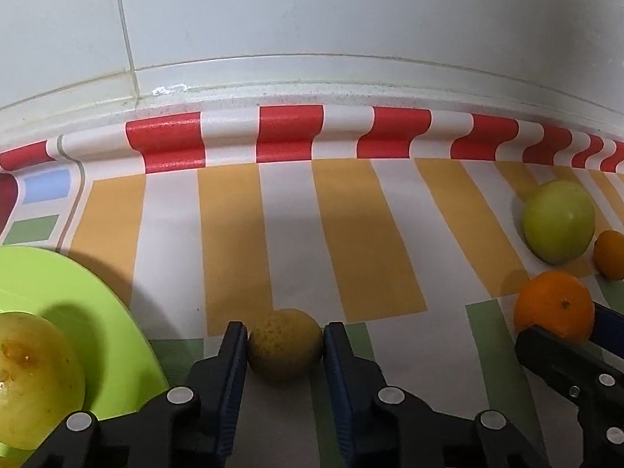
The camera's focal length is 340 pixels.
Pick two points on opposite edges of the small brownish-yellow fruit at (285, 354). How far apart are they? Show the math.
Physical size ≈ 2.6 cm
Edges: (285, 308), (285, 382)
Size in pixels = 382 - 308 = 74 px
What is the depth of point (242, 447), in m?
0.106
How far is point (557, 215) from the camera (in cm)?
14.2
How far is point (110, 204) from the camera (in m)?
0.181
